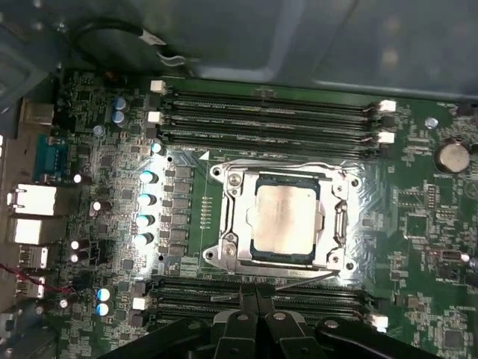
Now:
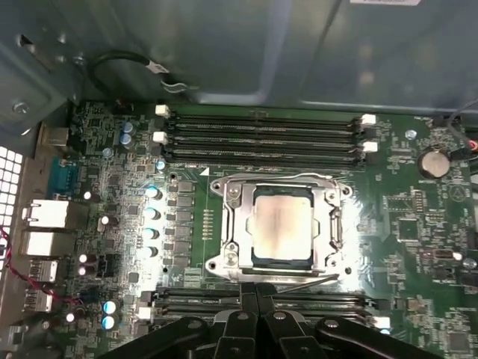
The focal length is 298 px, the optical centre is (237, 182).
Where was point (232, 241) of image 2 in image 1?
[231, 231]
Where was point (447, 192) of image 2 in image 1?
[462, 188]
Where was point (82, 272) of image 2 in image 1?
[74, 259]
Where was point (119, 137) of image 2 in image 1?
[111, 113]
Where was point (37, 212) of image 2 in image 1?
[23, 198]
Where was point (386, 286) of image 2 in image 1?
[387, 282]
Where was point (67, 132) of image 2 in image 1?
[53, 108]
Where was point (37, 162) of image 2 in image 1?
[21, 142]
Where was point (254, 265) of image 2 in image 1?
[253, 258]
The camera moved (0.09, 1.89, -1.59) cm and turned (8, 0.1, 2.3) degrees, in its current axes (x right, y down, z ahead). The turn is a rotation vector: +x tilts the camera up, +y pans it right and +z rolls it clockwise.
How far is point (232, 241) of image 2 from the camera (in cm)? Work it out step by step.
Same point in image 1: (231, 231)
Lens distortion: small
With the camera's turn undone = (231, 231) rotated by (-8, -0.1, -2.3) degrees = (233, 275)
Disparity in y = 275 - 241 = 34 px
Pixels from centre = 275 - 182 = 93 px
Depth = (focal length × move down - pixels from centre × move ahead) / disparity = (298 × 1.89 - 93 × (-1.59)) / 34 = (563.22 - (-147.87)) / 34 = 711.09 / 34 = 20.9 cm
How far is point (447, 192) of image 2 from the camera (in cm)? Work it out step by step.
Same point in image 1: (462, 188)
Lens distortion: small
With the camera's turn undone = (462, 188) rotated by (-8, -0.1, -2.3) degrees = (464, 221)
Disparity in y = 221 - 192 = 29 px
Pixels from centre = 221 - 182 = 39 px
Depth = (focal length × move down - pixels from centre × move ahead) / disparity = (298 × 1.89 - 39 × (-1.59)) / 29 = (563.22 - (-62.01)) / 29 = 625.23 / 29 = 21.6 cm
